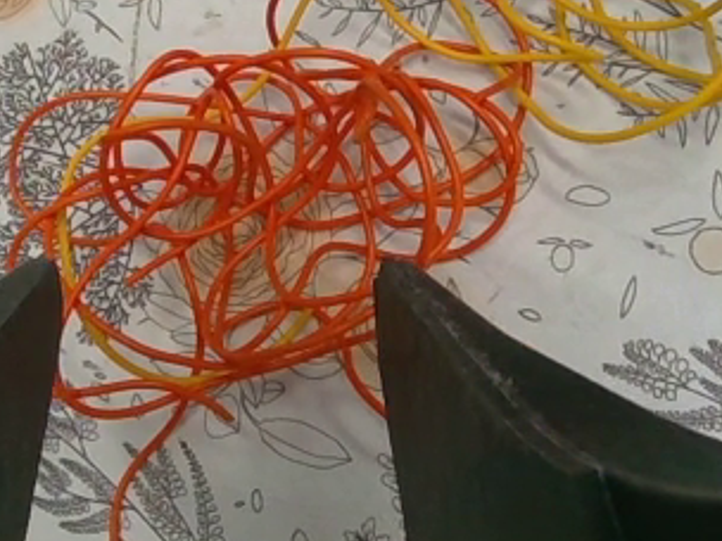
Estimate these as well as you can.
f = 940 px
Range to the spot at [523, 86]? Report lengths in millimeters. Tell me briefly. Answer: 206 millimeters from the camera.
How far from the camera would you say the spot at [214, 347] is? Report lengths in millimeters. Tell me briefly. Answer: 203 millimeters from the camera.
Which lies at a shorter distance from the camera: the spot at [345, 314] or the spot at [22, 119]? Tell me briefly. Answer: Going with the spot at [345, 314].
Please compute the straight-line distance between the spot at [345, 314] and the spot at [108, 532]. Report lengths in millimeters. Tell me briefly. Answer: Best guess: 72 millimeters.
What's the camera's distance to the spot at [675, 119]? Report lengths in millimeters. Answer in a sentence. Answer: It's 195 millimeters away.
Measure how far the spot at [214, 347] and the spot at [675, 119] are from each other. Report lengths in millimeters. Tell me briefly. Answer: Approximately 106 millimeters.
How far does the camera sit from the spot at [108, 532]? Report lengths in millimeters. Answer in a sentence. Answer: The camera is 208 millimeters from the spot at [108, 532].
